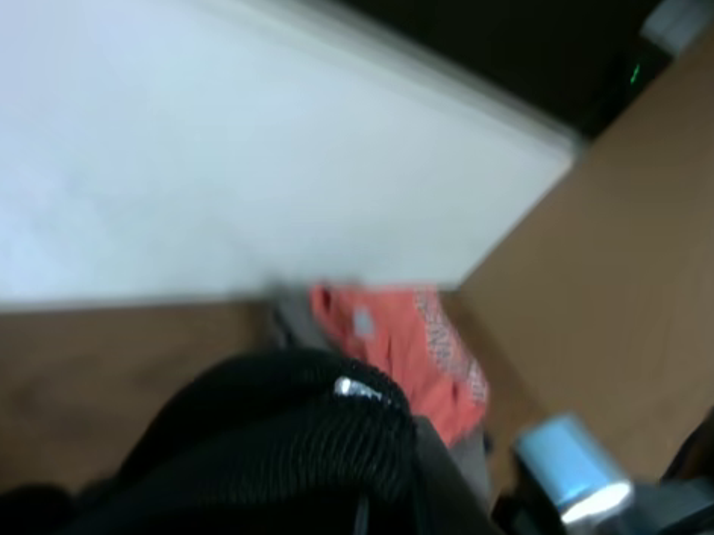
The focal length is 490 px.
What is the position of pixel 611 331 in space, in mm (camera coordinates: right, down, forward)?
(440, 110, 817)

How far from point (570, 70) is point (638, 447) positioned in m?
0.614

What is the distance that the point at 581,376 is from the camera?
85.6 centimetres

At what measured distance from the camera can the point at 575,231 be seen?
2.846 ft

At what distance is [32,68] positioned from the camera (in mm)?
364

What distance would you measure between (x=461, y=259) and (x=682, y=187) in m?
0.398

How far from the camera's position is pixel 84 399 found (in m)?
0.488

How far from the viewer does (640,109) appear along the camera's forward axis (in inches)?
30.46

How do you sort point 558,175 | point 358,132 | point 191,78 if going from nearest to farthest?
1. point 191,78
2. point 358,132
3. point 558,175

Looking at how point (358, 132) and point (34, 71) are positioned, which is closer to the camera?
point (34, 71)

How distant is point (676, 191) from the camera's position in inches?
29.03

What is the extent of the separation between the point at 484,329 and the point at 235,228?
61.2cm

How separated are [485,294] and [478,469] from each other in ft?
1.520

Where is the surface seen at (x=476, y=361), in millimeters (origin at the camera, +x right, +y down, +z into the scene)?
(226, 176, 909)

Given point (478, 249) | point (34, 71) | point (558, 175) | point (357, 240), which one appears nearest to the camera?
point (34, 71)

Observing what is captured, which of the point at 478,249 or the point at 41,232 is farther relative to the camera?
the point at 478,249

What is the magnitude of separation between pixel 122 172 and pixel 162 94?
8.6cm

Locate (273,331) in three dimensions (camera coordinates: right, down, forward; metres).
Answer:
(-0.097, 0.076, 0.594)

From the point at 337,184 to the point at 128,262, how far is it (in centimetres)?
25.2

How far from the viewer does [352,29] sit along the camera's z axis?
470 mm

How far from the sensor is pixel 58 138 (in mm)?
409

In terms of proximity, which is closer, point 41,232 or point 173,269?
point 41,232

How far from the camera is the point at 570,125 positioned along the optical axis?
794mm
